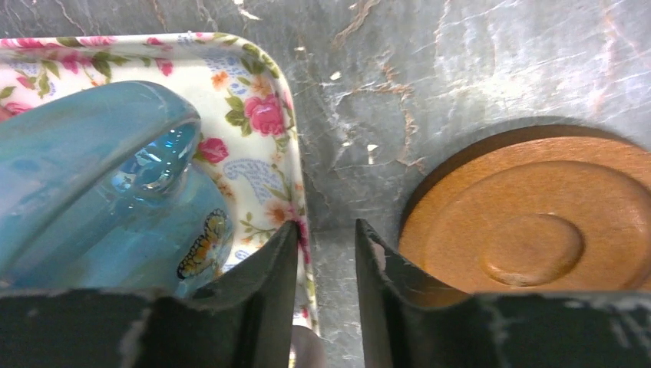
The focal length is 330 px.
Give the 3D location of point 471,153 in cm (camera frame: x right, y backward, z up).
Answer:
(5.2, -12.3, 1.2)

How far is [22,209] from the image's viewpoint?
7.3cm

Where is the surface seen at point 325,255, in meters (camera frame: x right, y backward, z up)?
(-0.002, -0.169, -0.036)

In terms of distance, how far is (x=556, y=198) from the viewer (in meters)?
0.124

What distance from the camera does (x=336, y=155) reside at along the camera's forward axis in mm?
138

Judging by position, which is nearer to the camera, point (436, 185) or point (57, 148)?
point (57, 148)

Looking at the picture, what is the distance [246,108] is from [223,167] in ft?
0.102

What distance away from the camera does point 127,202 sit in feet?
0.313

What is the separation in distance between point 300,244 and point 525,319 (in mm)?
129

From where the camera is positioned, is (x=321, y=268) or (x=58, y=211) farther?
(x=321, y=268)

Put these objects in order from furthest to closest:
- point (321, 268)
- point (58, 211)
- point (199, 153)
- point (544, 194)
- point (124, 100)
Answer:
1. point (321, 268)
2. point (199, 153)
3. point (544, 194)
4. point (124, 100)
5. point (58, 211)

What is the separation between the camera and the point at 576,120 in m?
0.116

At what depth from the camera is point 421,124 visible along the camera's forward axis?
0.414 ft

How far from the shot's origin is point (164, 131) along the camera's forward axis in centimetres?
9.9

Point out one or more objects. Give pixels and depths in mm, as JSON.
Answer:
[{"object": "flowered tray", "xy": [262, 115], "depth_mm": 131}, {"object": "glossy blue cup", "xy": [92, 176], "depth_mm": 83}]

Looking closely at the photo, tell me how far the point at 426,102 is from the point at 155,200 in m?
0.099

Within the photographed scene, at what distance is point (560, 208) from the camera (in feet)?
0.414

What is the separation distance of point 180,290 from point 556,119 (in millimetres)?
145
